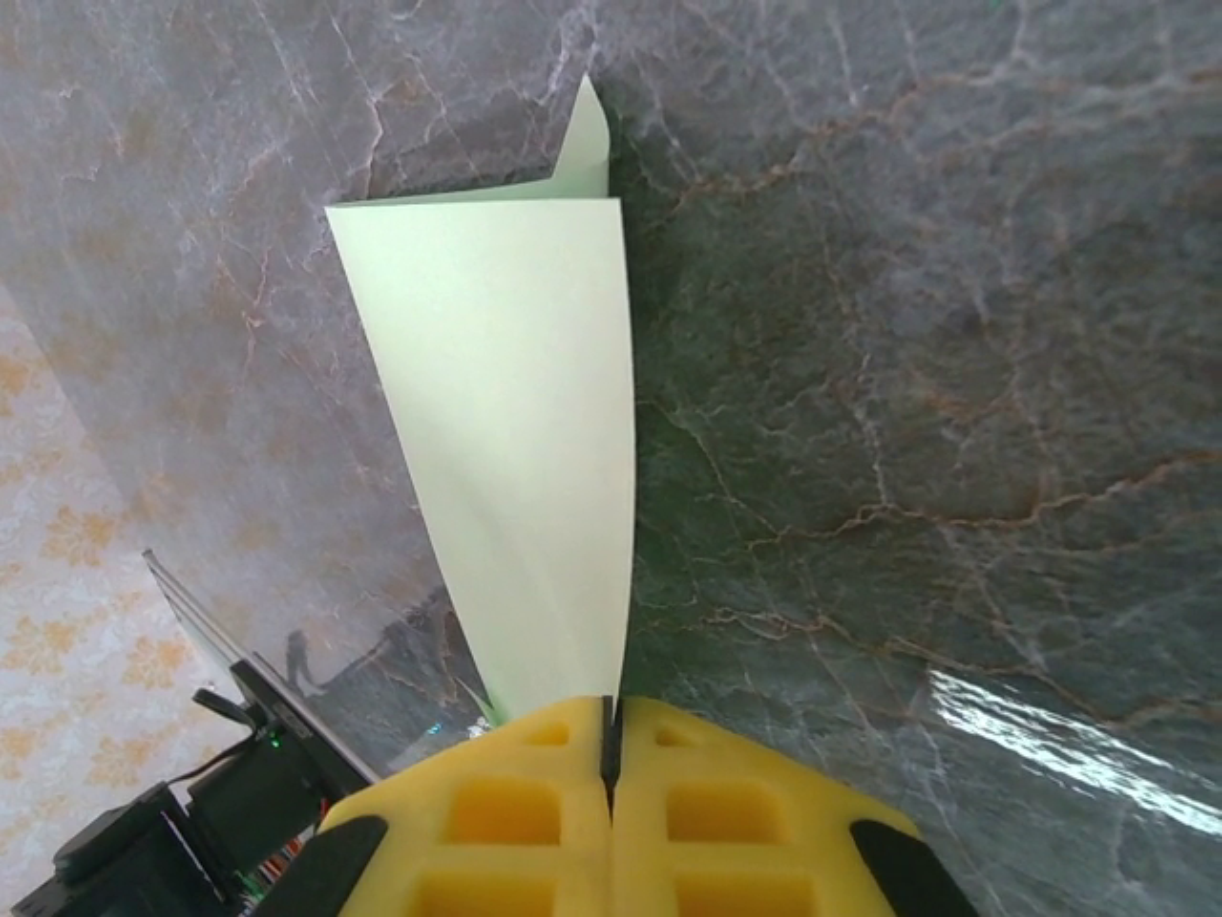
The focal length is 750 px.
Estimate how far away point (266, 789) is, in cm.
41.9
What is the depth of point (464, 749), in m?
0.076
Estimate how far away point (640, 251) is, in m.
0.092
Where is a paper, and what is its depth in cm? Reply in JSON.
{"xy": [489, 295], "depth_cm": 11.6}
